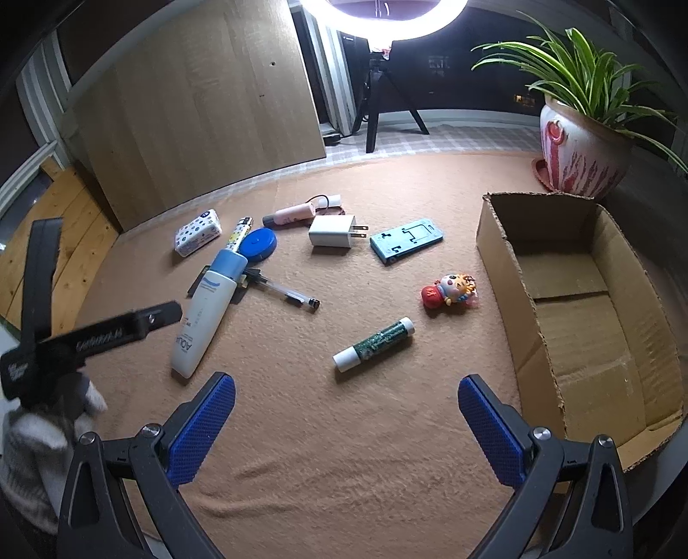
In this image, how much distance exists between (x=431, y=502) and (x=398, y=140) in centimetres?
55.1

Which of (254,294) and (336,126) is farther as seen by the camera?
(336,126)

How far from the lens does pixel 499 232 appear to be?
189 millimetres

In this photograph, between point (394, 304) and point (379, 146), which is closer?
point (394, 304)

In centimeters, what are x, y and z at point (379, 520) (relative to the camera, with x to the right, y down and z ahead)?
(2.5, 16.2, 14.2)

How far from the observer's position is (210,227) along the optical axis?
13.52 inches

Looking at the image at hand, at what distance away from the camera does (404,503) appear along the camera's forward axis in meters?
0.15

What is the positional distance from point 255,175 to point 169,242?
0.686ft

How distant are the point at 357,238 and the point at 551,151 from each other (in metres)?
0.32

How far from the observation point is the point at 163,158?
399mm

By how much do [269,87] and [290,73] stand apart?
0.149ft

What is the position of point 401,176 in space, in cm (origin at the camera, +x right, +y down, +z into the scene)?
(8.4, -18.1, 36.0)

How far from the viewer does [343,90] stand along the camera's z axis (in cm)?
41.6

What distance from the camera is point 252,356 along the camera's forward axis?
24.0cm

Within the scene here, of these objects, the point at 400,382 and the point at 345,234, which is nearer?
the point at 400,382

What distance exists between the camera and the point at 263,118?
0.38 m

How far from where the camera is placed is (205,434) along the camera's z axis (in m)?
0.08
